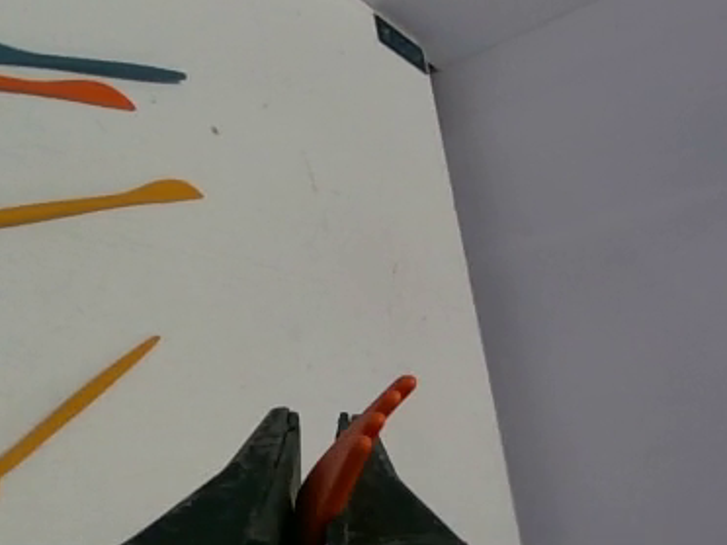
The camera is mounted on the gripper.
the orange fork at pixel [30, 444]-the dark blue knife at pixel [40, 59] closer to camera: the orange fork
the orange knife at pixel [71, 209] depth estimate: 0.42 m
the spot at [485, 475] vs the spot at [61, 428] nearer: the spot at [61, 428]
